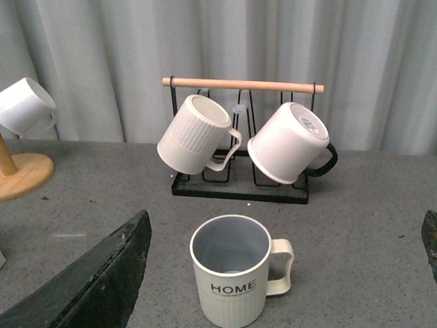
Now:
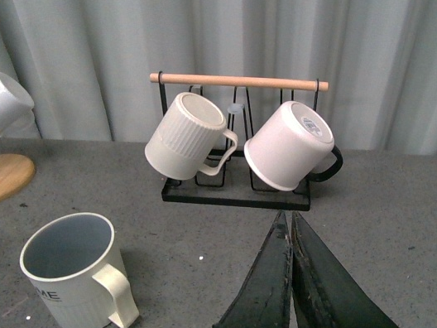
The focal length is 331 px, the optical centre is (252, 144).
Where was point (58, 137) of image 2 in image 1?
[74, 138]
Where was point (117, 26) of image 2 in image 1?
[131, 35]
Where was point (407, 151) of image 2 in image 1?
[401, 151]
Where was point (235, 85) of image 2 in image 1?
[239, 89]
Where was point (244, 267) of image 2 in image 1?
[247, 252]
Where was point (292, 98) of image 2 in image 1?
[291, 100]
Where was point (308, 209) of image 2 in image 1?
[306, 202]
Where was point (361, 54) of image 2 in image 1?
[355, 60]
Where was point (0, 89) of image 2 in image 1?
[28, 92]
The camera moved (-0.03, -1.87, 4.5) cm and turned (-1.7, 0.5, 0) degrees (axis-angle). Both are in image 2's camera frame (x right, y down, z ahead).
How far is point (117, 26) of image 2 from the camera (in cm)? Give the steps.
Same point in image 1: (131, 35)
Lens distortion: small
With the camera's turn undone = (131, 35) rotated by (1.7, -0.5, 0) degrees = (126, 24)
Disparity in x = 126 − 117 = 9 px, too small to triangulate
Estimated depth ≈ 54.3 cm
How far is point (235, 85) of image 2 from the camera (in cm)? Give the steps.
Same point in image 1: (239, 89)
Lens distortion: small
With the camera's turn undone = (239, 89) rotated by (1.7, -0.5, 0) degrees = (236, 79)
Disparity in y = 79 − 85 = -6 px, too small to triangulate
Estimated depth ≈ 47.1 cm
